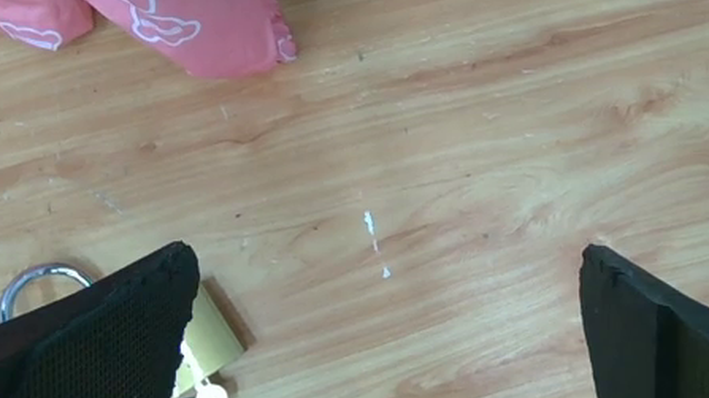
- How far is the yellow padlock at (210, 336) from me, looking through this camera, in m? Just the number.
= 0.402
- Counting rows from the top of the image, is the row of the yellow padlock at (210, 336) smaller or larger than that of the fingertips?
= larger
